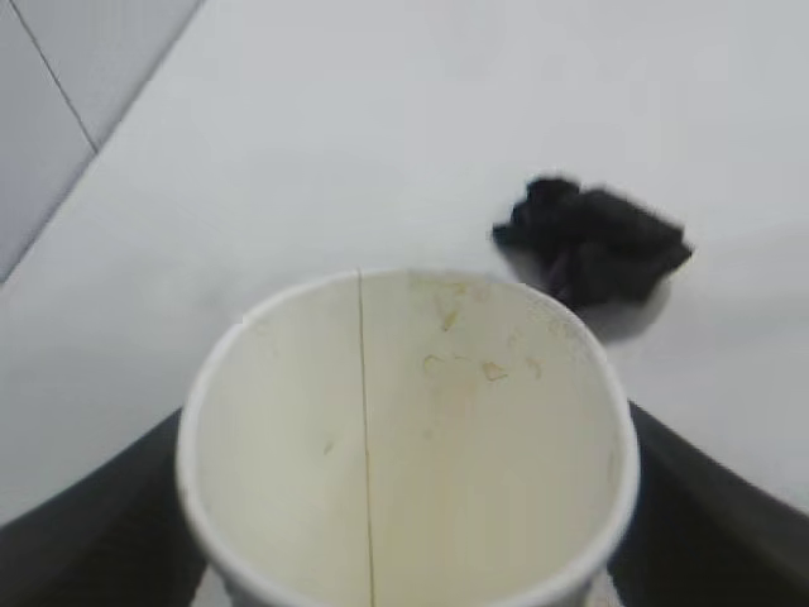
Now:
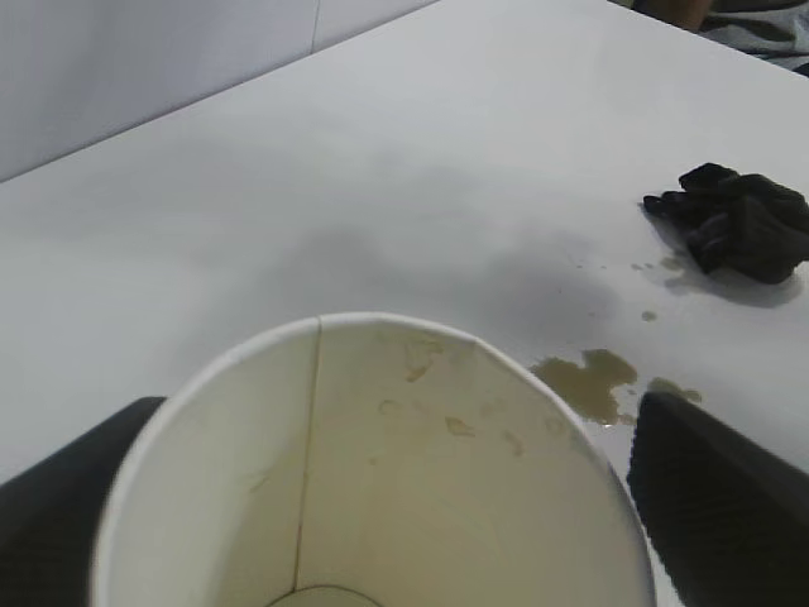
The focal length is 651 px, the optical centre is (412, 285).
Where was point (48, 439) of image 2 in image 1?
out of view
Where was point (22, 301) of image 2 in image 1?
out of view
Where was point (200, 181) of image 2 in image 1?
[2, 437]
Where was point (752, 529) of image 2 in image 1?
on the gripper
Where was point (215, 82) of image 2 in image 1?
out of view
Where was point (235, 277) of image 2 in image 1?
hidden
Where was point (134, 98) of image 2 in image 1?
out of view
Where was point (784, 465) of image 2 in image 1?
on the gripper
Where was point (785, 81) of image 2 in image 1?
out of view
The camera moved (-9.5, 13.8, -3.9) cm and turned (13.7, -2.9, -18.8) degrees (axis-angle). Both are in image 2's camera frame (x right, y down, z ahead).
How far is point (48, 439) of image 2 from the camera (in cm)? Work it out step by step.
Match in image 1: out of view, so can't triangulate
Depth ≈ 22.8 cm
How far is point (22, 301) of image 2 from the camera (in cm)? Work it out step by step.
Match in image 1: out of view, so can't triangulate
Depth ≈ 26.9 cm
